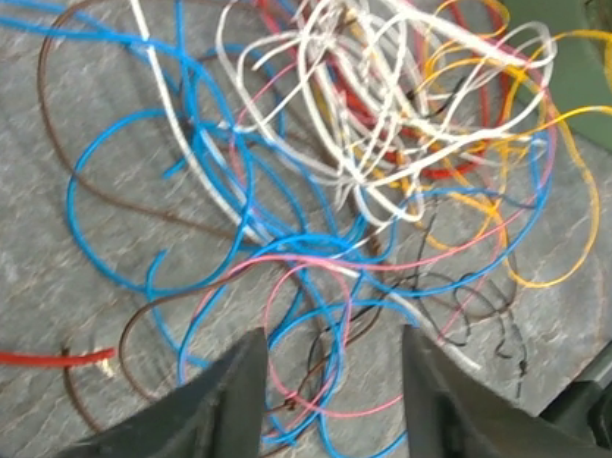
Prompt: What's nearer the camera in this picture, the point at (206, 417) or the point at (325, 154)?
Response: the point at (206, 417)

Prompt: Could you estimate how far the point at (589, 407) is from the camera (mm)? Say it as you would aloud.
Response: three hundred fifty-seven millimetres

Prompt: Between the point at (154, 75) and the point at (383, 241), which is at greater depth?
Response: the point at (383, 241)

